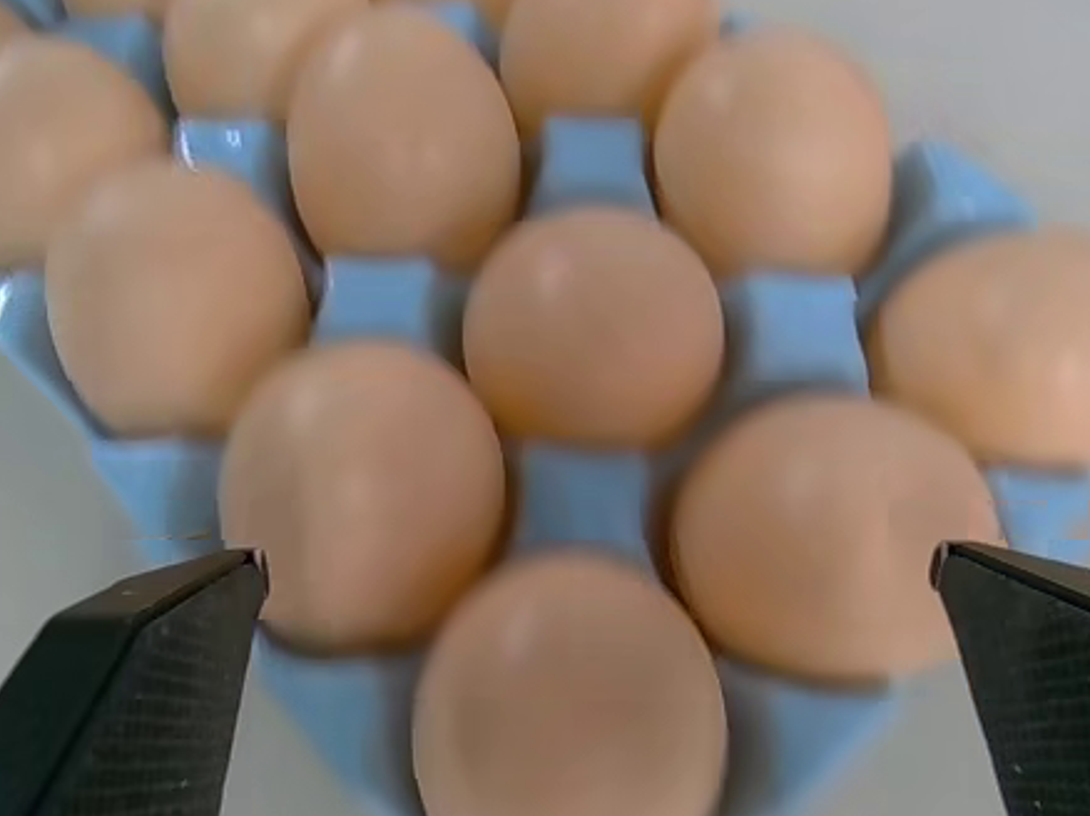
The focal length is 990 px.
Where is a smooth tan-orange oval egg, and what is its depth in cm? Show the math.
Location: (566, 697)
Edge pixels: (414, 733), (725, 733)
Apparent size = 725 − 414 = 311 px
True size ≈ 3.8 cm
Depth = focal length × true size / apparent size = 990 × 3.8 / 311 = 12.1 cm
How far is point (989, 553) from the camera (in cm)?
9.6
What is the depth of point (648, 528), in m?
0.145
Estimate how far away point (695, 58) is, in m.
0.172
